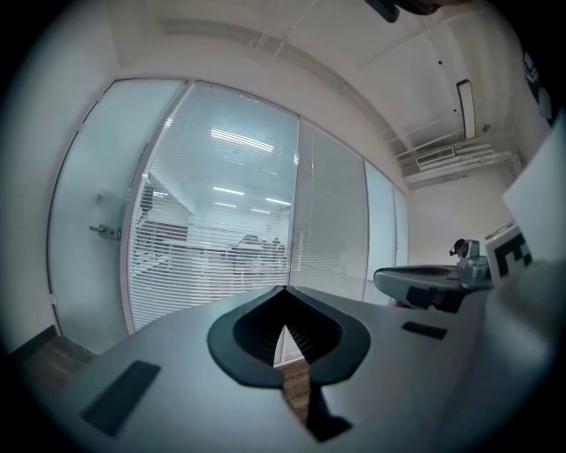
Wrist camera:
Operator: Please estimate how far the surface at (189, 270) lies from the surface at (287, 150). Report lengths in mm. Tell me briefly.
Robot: The surface at (287, 150) lies at a distance from the surface at (189, 270) of about 1107 millimetres.
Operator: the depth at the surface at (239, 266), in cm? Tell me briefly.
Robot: The depth of the surface at (239, 266) is 77.9 centimetres.
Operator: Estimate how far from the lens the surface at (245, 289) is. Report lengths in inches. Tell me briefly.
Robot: The distance between the lens and the surface at (245, 289) is 30.7 inches.
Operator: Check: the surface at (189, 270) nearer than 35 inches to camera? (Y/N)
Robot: Y
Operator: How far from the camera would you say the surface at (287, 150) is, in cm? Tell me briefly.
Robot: The camera sees the surface at (287, 150) at a depth of 101.8 centimetres.
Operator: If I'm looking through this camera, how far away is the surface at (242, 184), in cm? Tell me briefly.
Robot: The surface at (242, 184) is at a depth of 83.1 centimetres.
